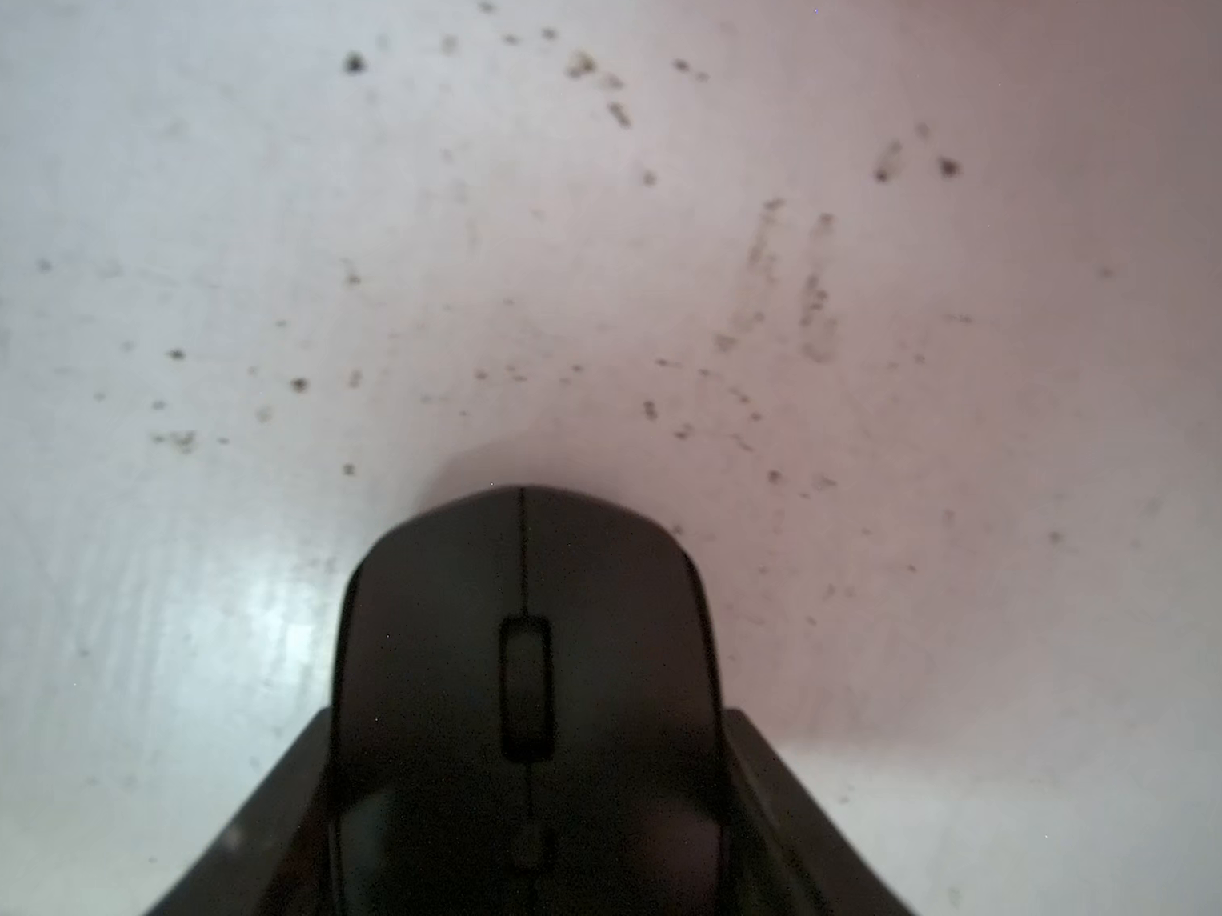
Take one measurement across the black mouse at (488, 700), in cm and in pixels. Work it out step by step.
Actual size ≈ 5.3 cm
Edges: (332, 701), (720, 700)
Size in the image = √((720 − 332)² + (701 − 700)²) = 388 px
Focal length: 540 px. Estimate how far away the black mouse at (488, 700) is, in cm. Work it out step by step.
Distance = focal length × actual size / size in the image = 540 × 5.3 / 388 = 7.4 cm
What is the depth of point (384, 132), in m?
0.078
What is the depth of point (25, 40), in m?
0.074
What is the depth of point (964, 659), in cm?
9.9
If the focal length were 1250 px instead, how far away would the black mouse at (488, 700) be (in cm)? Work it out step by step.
Distance = focal length × actual size / size in the image = 1250 × 5.3 / 388 = 17.1 cm
